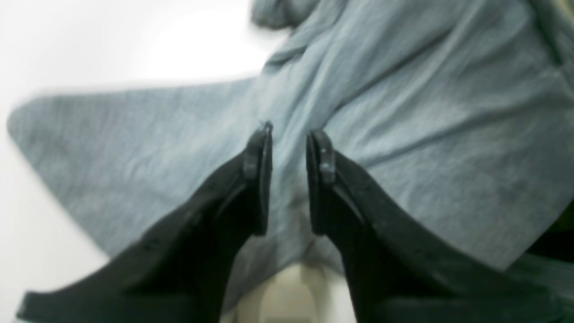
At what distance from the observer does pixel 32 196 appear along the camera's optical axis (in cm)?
15.2

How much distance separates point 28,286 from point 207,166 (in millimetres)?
135

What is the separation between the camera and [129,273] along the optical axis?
0.168ft

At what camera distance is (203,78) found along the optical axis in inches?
6.49

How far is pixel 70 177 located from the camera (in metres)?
0.147

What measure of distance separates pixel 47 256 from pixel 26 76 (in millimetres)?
116

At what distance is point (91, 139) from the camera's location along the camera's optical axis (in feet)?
0.489

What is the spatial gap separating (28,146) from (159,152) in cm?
7.9

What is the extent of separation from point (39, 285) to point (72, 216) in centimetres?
5.0

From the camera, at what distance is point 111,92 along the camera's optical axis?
15.3 centimetres

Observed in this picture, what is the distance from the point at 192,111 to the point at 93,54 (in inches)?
3.03

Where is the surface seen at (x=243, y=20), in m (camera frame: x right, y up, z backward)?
(-0.035, 0.103, -0.173)

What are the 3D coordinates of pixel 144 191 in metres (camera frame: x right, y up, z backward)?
(-0.092, -0.017, -0.151)

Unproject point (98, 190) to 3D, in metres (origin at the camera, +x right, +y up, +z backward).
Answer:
(-0.119, -0.016, -0.149)

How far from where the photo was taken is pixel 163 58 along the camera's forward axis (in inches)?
6.49

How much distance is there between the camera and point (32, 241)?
151 millimetres

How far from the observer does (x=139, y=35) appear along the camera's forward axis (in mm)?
165

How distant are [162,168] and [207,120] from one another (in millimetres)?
41
